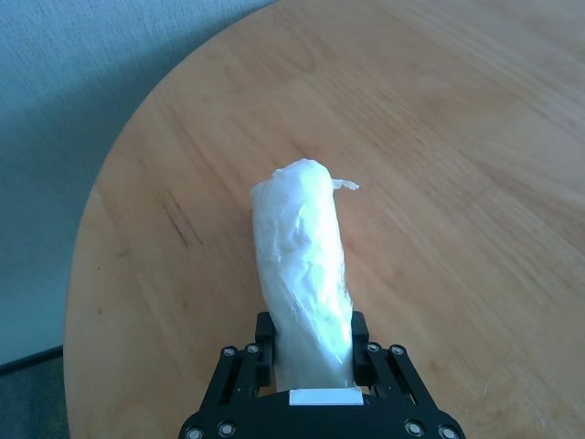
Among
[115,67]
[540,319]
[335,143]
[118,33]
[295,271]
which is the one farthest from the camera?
[115,67]

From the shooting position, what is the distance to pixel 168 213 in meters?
0.237

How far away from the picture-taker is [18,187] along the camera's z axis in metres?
0.457

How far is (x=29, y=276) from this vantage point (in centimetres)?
61.5

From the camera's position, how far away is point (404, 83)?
291mm

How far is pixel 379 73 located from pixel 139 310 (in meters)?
0.256

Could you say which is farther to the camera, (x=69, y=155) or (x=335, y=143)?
(x=69, y=155)

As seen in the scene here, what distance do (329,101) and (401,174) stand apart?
88 mm

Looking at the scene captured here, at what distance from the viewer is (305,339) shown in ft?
0.493

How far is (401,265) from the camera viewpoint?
0.211 m

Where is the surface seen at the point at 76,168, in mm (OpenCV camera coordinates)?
(-276, -71, 463)

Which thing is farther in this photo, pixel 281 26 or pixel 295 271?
pixel 281 26

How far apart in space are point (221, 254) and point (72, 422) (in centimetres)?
11.2

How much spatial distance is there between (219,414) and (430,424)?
55mm

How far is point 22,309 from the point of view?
2.274ft

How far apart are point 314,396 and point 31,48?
0.405m

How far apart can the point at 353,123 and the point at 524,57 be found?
0.166 m

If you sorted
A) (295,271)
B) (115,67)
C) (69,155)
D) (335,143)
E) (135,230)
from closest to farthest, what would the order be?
(295,271), (135,230), (335,143), (115,67), (69,155)

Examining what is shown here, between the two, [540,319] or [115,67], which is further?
[115,67]

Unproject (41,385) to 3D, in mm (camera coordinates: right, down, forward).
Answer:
(-630, 414, 907)

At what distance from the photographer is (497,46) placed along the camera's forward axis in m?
0.310

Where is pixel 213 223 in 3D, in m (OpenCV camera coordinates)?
(-0.048, 0.000, 0.231)

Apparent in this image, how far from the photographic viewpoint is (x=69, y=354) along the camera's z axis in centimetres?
19.2
